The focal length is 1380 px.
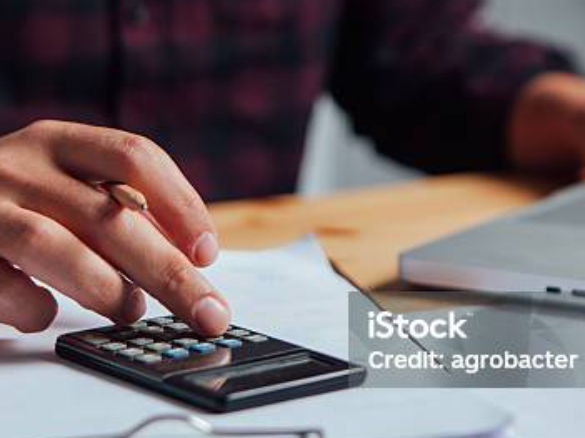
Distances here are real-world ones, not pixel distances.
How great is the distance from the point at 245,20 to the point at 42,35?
0.20 meters

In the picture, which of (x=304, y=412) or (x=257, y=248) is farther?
(x=257, y=248)

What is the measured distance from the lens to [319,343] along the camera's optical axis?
56 cm

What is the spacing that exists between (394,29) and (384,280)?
2.09 ft

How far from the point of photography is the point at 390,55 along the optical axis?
4.25 ft

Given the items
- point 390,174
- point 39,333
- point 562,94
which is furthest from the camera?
point 390,174

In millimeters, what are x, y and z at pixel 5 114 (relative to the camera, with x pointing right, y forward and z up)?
(-222, 1063, 81)

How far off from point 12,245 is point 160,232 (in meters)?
0.06

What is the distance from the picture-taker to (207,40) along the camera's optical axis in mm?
1155

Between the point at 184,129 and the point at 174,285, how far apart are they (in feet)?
2.04

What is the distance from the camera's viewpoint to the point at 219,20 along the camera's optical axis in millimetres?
1166

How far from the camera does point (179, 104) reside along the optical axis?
1.15 meters

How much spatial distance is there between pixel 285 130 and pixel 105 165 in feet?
2.22

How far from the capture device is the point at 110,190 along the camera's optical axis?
1.92 ft

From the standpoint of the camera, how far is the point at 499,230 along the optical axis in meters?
0.76

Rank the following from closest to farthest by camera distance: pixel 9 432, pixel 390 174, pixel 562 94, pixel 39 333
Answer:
pixel 9 432 < pixel 39 333 < pixel 562 94 < pixel 390 174

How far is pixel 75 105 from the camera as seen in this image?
1.09 m

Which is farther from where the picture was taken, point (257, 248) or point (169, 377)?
point (257, 248)

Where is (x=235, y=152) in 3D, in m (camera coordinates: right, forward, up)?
(-0.05, 1.23, 0.06)

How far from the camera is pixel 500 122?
1.14 meters

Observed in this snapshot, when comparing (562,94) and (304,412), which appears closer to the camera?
(304,412)

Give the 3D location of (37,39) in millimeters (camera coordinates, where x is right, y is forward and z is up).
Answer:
(-197, 1060, 139)

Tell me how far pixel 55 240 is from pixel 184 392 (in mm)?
112
